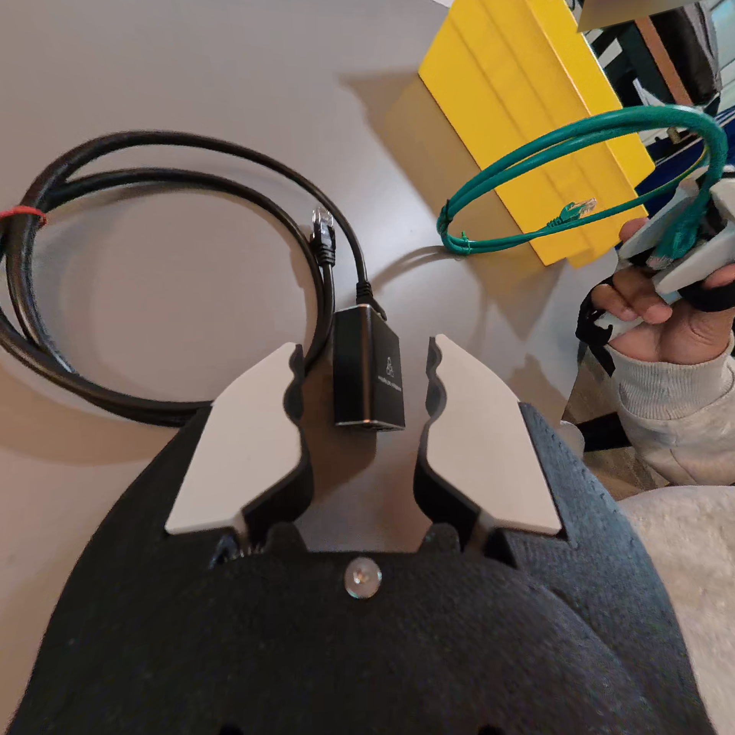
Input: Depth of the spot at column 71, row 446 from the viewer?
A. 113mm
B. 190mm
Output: A. 113mm
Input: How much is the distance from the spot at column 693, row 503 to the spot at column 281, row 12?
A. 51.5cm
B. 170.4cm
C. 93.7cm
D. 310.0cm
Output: A. 51.5cm
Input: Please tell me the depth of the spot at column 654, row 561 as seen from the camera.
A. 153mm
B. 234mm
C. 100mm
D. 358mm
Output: B. 234mm
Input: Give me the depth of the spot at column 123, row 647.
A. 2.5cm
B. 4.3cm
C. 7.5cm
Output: B. 4.3cm
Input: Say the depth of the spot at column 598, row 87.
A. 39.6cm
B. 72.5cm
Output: A. 39.6cm
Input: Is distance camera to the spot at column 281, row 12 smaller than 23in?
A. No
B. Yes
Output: B. Yes
